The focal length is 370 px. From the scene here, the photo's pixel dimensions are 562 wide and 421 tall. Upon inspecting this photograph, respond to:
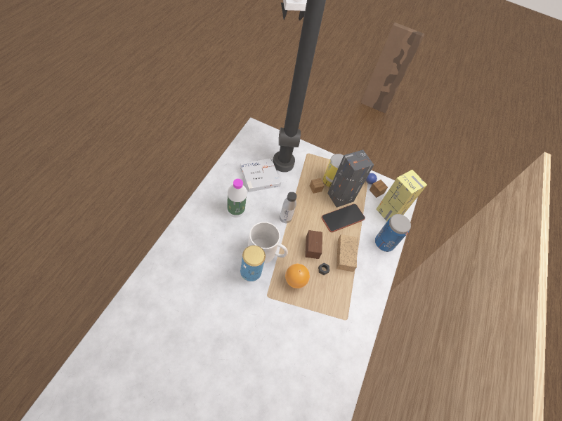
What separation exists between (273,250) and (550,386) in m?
1.868

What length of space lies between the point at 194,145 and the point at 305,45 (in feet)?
5.314

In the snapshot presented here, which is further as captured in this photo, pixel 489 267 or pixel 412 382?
pixel 412 382

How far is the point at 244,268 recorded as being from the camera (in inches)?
42.51

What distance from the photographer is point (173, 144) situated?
2490 millimetres

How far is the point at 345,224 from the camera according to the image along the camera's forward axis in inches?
51.03

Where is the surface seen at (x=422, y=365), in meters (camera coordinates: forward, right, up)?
(1.279, 0.484, -0.530)

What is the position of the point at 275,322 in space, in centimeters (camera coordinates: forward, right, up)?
(108.8, -1.7, -32.6)

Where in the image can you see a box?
(260, 175)

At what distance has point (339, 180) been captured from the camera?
126.3 centimetres

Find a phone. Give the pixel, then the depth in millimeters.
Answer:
[343,217], 1311 millimeters

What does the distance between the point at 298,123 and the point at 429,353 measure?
2.925ft

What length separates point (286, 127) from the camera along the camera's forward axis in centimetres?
124.3

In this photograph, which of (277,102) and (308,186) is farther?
(277,102)

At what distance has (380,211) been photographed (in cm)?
134.6

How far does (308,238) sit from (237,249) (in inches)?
9.14

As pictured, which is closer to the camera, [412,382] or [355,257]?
[355,257]

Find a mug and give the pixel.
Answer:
(267, 239)

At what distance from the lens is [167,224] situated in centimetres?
216.5

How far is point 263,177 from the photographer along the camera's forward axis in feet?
4.386
